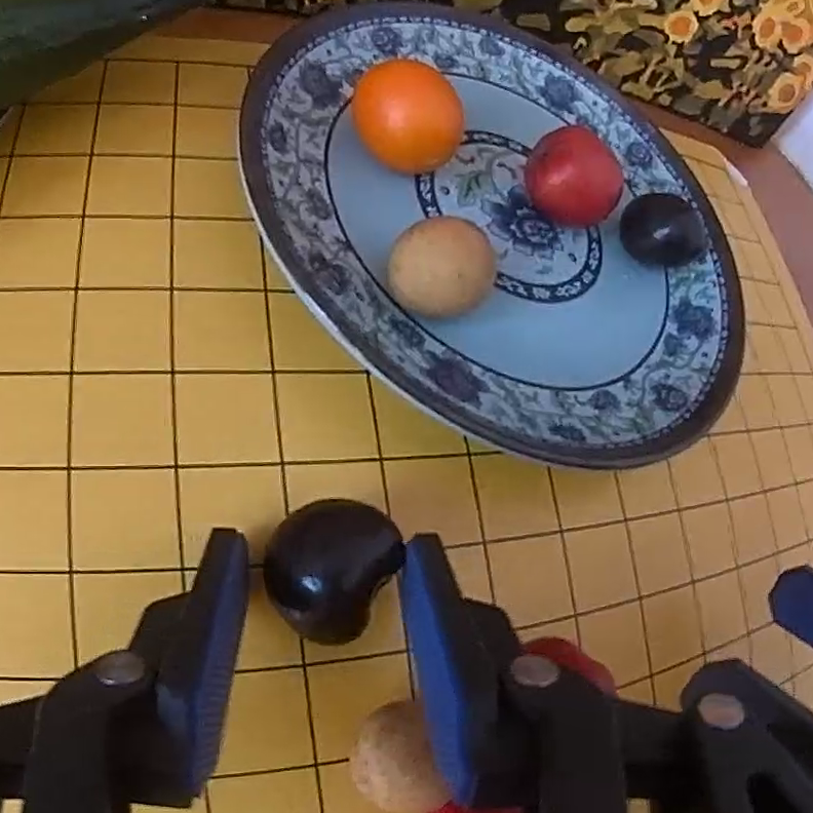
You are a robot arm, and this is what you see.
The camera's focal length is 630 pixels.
> A guess about which side of the red fruit seen at (574, 176) the tan fruit seen at (440, 265) is on turned out incorrect. Which side was guessed, right or left?
right
> Were the tan fruit seen at (440, 265) and the dark plum swapped, would the camera then see the dark plum to the right or left of the tan fruit seen at (440, 265)?
left
> To set a sponge in the opposite half of the image from the dark plum, should the robot put it in the left or right half?
left
> Should a centred tool travel towards or away from the right side of the frame to grab the red fruit seen at (574, 176)?
towards
